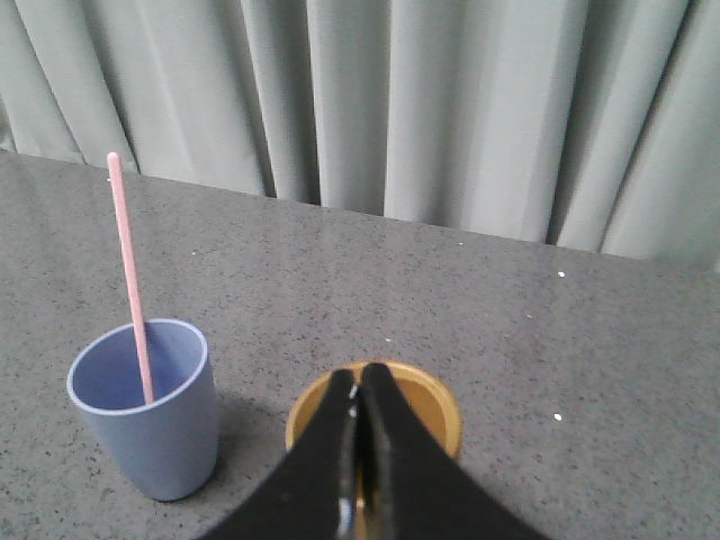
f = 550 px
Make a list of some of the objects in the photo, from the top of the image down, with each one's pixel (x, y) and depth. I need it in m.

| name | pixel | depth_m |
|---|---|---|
| gray curtain | [593, 125] | 0.539 |
| yellow cup | [431, 401] | 0.276 |
| light blue cup | [168, 447] | 0.321 |

